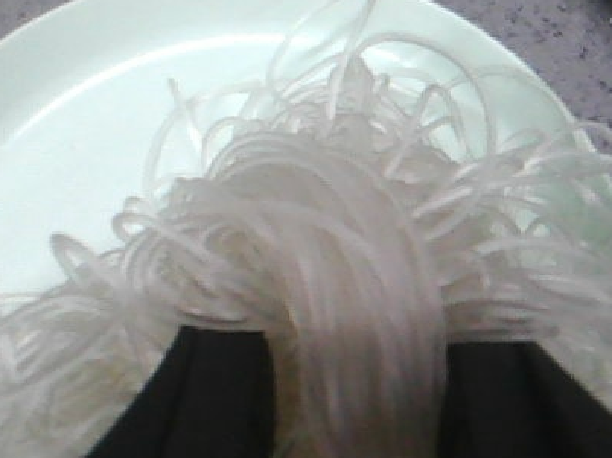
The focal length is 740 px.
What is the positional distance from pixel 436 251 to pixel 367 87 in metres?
0.07

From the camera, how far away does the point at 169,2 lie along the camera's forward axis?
0.20 m

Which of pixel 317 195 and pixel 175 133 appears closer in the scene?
pixel 317 195

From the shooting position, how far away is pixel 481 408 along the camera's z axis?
0.10 metres

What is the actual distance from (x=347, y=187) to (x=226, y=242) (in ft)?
0.07

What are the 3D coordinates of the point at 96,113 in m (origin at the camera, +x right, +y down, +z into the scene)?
(-0.056, -0.031, 0.206)

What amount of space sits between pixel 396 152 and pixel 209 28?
0.08m

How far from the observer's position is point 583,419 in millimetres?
87

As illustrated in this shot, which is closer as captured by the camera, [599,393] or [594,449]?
[594,449]

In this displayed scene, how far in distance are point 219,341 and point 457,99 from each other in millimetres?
107

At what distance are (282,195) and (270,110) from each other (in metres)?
0.08

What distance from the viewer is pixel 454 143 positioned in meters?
0.19

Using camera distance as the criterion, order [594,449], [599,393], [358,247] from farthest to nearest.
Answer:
[599,393] → [358,247] → [594,449]

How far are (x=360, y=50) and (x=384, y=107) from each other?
0.02 m

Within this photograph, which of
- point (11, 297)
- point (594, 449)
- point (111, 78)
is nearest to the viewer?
point (594, 449)

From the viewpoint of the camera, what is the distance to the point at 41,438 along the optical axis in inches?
5.75

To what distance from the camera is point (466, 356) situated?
10.6 cm

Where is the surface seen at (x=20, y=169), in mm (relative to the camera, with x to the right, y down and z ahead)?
(-74, -15, 200)

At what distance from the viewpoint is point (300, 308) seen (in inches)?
4.47

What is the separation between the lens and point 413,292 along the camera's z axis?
11.4cm

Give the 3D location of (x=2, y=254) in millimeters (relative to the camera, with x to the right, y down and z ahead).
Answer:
(-75, 6, 193)

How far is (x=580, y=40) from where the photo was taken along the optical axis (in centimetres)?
20.8
